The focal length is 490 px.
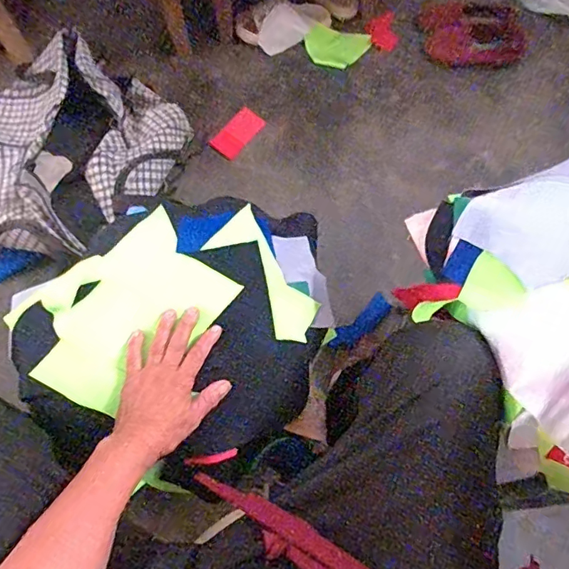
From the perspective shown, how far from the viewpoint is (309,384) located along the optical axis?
587 millimetres

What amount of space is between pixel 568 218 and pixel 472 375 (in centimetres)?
18.0

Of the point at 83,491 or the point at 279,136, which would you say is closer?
the point at 83,491

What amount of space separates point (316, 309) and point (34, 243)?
542mm

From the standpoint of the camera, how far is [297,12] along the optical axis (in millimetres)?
1093

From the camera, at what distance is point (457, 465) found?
0.490 m

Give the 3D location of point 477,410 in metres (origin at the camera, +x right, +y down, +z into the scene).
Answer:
(0.194, 0.127, 0.498)

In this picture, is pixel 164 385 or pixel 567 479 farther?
pixel 164 385

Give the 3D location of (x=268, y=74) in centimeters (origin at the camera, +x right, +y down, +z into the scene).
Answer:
(-3.6, -46.3, 107.3)

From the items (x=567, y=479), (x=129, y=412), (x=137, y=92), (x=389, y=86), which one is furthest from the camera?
(x=389, y=86)

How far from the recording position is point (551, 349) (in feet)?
1.407

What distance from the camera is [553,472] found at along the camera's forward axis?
0.442 m

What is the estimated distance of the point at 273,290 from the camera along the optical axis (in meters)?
0.583

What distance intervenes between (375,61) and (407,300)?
0.753m

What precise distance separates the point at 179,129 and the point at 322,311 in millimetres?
543

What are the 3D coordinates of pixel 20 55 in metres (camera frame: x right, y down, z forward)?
(-0.543, -0.471, 0.995)

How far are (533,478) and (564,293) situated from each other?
169 mm

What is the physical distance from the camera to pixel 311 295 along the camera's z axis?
62.5cm

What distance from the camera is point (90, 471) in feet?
1.490

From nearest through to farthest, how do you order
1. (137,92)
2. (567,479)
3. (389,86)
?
(567,479), (137,92), (389,86)

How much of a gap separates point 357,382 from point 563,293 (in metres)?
0.238

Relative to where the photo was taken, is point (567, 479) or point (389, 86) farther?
point (389, 86)

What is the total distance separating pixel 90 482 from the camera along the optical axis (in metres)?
0.445
